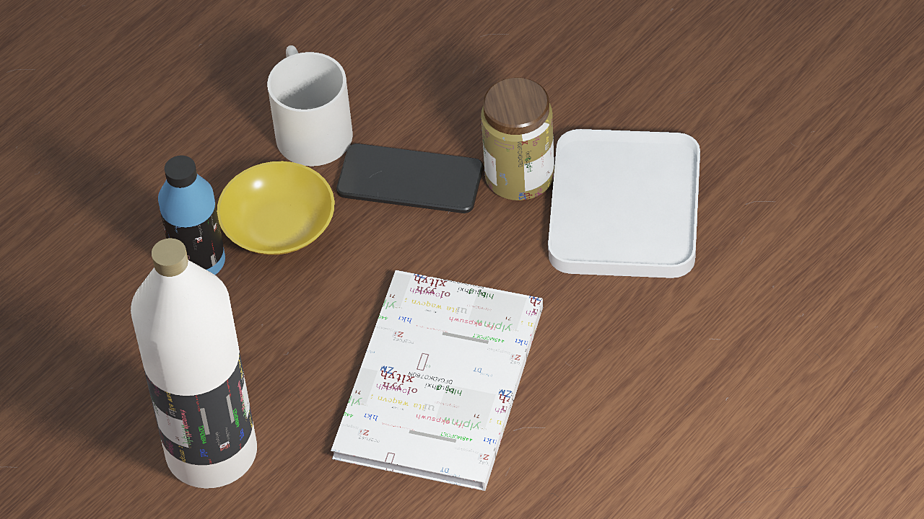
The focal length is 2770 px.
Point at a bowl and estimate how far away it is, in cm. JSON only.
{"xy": [276, 207], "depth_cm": 281.3}
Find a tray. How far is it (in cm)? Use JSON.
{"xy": [624, 203], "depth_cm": 279.7}
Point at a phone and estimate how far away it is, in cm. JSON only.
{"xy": [410, 178], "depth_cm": 282.3}
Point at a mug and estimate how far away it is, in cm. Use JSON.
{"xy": [310, 108], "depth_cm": 289.1}
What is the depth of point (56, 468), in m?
2.64
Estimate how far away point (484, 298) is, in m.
2.72
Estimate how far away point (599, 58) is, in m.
2.92
